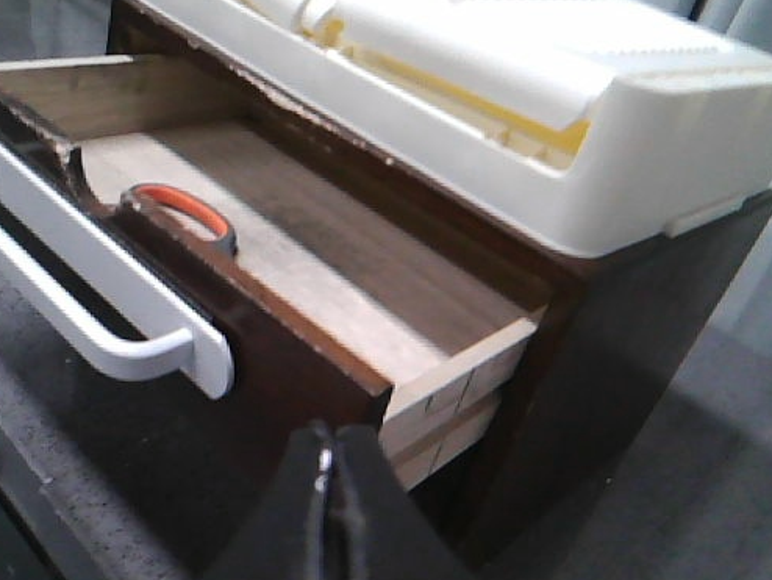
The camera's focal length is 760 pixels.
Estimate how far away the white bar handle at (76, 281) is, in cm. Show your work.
True size ≈ 3.9 cm
Edges: (45, 318), (111, 241)
Apparent size = √((111 − 45)² + (318 − 241)²) = 101 px
Distance from the camera = focal length × true size ÷ apparent size = 760 × 3.9 ÷ 101 = 29.3 cm
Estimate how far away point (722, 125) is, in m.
0.33
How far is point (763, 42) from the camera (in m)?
0.69
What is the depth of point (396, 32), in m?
0.35
